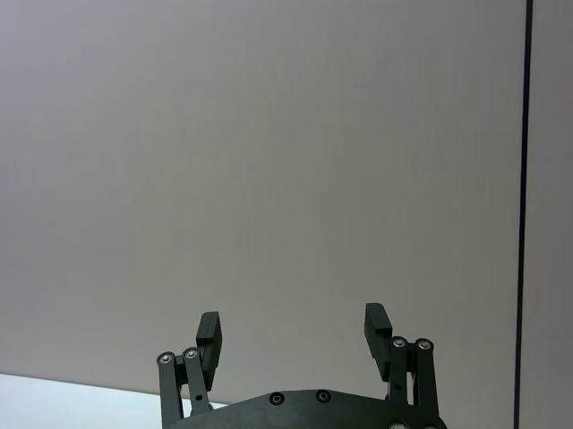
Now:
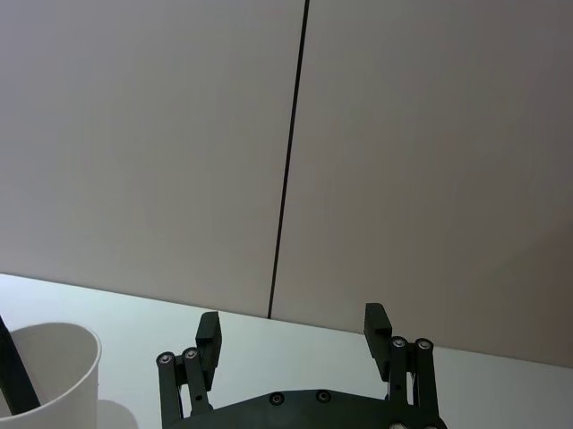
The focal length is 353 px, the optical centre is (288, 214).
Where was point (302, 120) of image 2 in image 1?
[537, 186]
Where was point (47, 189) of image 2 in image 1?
[221, 311]
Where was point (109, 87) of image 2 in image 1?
[285, 190]
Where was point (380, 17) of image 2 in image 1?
out of view
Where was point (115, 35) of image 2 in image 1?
[290, 134]
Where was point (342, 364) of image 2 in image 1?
out of view
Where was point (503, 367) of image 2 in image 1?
out of view
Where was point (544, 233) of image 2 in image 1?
out of view
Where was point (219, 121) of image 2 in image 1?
[420, 207]
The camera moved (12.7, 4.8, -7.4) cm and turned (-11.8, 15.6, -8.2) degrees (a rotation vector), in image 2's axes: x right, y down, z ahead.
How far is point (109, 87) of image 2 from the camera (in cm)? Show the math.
In image 1: (285, 190)
Lens distortion: small
Without the rotation = (285, 190) rotated by (11.8, -15.6, 8.2) degrees = (194, 105)
Shift in x = 194 - 109 = 85 px
Pixels from centre = 194 - 288 = -94 px
Depth = (focal length × move right - pixels from centre × move ahead) / shift = (353 × 12.7 - (-94) × (-7.4)) / 85 = (4483.1 - 695.6) / 85 = 3787.5 / 85 = 44.6 cm
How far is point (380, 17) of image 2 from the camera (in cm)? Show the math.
In image 1: out of view, so can't triangulate
Estimated depth ≈ 39.1 cm
